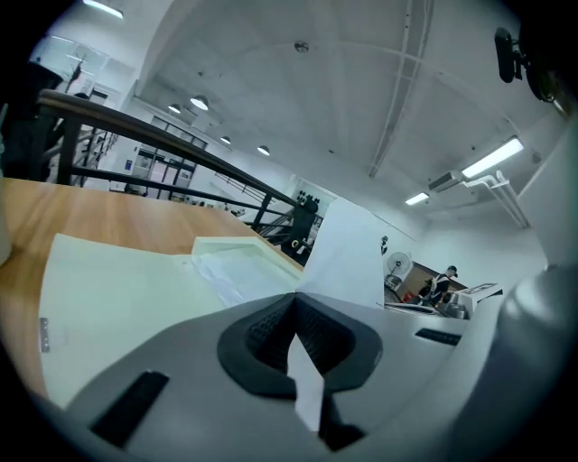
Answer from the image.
The camera depth at pixel (x=372, y=202) is 16.2 ft.
Comparing how far pixel (x=268, y=165) and pixel (x=394, y=202) are from the camera, the nearer is pixel (x=394, y=202).
The photo places pixel (x=261, y=130) at a depth of 15.7 ft.
In this image, the depth of pixel (x=387, y=195) is roughly 15.3 ft.
Judging by eye, pixel (x=299, y=133) is 14.2 ft from the camera.
From the lens, pixel (x=237, y=178) is about 2.9 ft away.
As the crow flies, pixel (x=372, y=202) to pixel (x=299, y=133) is 12.7 ft.
